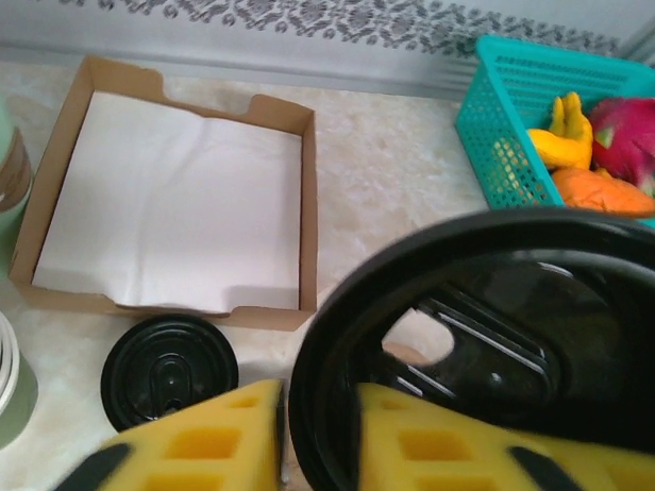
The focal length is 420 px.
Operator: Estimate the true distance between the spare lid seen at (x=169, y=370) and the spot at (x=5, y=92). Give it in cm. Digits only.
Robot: 29.6
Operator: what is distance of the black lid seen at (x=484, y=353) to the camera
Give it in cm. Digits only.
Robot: 8.9
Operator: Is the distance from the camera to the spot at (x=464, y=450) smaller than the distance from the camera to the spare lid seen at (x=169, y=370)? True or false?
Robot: true
